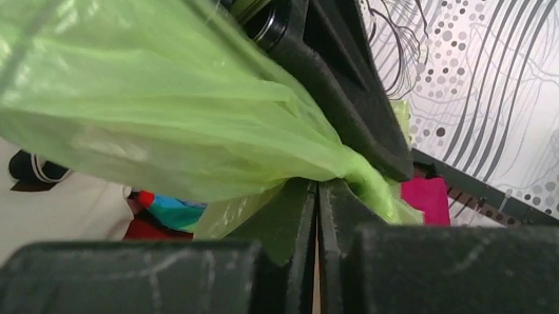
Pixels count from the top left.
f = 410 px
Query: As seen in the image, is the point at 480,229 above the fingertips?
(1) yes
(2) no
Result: 2
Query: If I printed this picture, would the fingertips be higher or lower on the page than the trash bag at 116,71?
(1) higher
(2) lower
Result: 2
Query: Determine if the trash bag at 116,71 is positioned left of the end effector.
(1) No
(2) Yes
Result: 2
